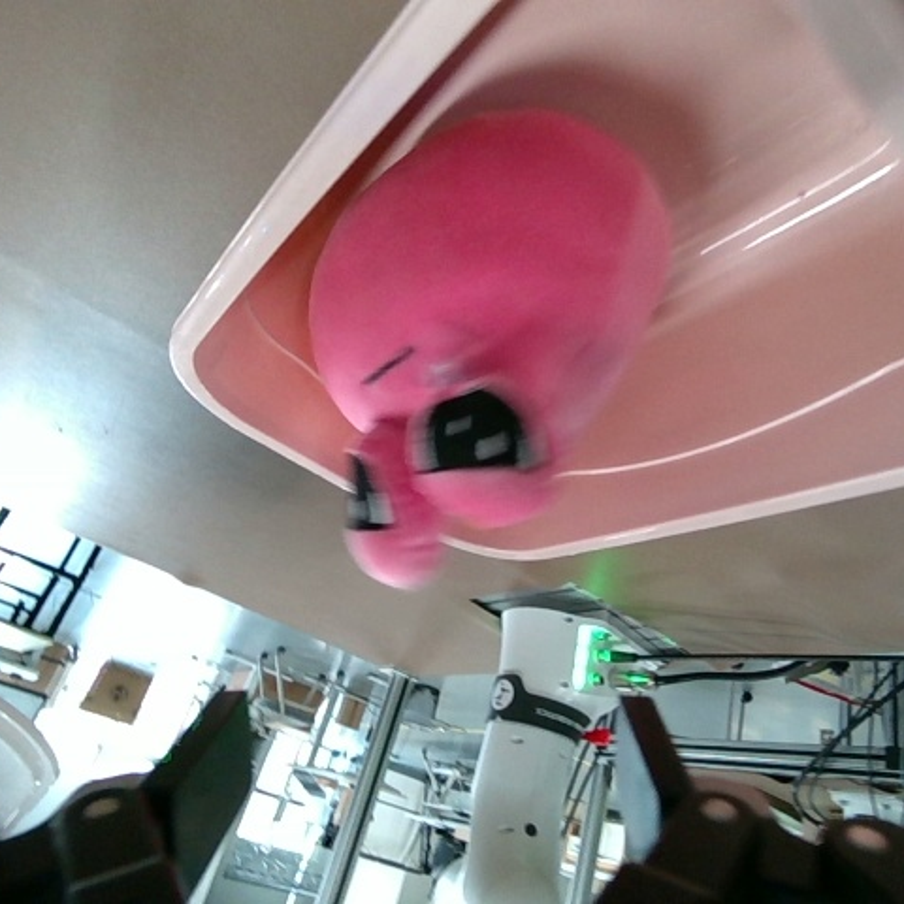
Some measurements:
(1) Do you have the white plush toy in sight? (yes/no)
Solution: No
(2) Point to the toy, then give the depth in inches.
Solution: (484,330), 10.2 inches
